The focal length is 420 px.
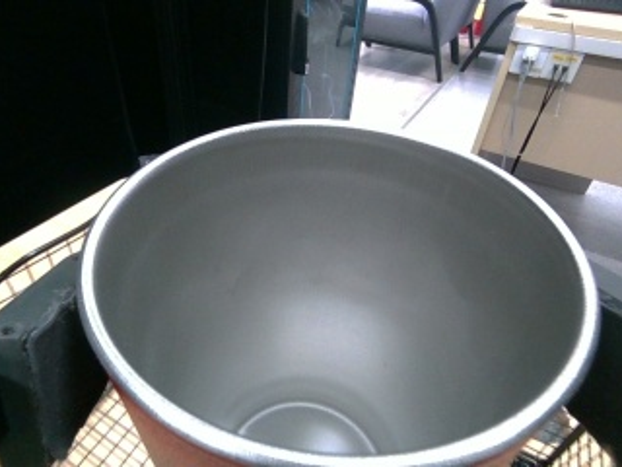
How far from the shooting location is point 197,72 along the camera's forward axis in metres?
1.379

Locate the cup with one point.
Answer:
(337, 292)

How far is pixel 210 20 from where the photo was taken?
126.4cm

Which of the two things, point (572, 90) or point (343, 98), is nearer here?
point (572, 90)

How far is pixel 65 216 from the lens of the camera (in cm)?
50.3

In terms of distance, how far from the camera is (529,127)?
135.1 cm

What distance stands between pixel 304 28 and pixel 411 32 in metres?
1.942

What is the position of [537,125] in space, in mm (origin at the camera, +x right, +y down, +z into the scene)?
(694, -332, 1347)

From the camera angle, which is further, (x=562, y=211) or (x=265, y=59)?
(x=562, y=211)

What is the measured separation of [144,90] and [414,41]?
2223mm

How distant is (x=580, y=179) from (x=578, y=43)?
918mm

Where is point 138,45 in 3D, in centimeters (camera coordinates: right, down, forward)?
(-54.2, -59.0, 128.7)

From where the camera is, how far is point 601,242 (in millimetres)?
1683

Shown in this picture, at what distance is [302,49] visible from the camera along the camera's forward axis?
1.335 meters

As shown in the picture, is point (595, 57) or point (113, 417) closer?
point (113, 417)

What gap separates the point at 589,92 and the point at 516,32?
0.270 meters

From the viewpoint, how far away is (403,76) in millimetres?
2994

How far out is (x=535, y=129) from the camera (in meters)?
1.356
